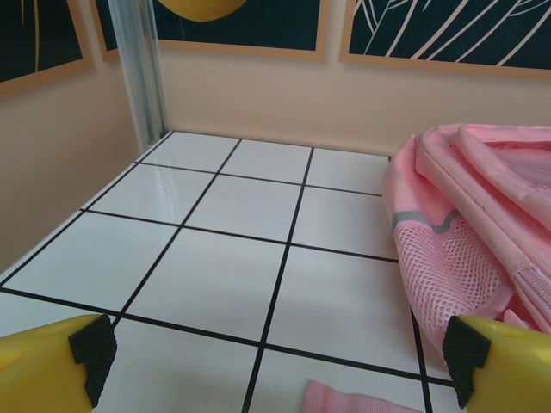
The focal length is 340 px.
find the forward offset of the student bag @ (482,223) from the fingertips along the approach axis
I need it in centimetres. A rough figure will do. 11
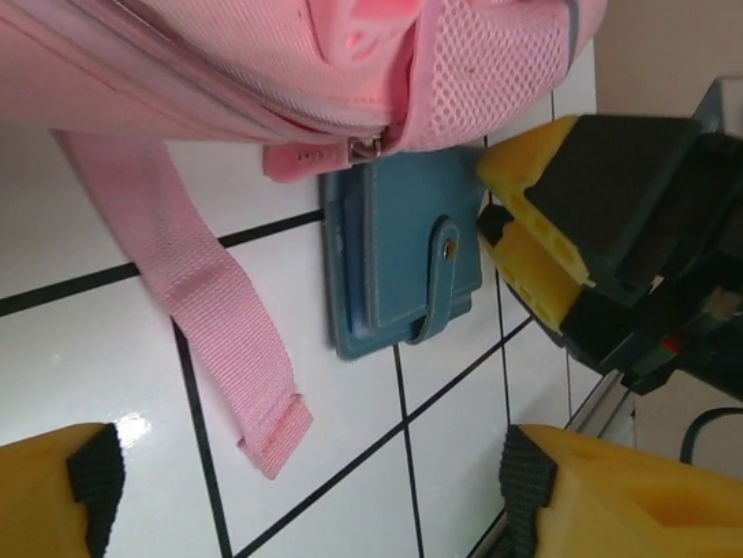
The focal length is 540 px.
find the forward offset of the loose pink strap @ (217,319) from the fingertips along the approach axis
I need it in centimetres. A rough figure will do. 6
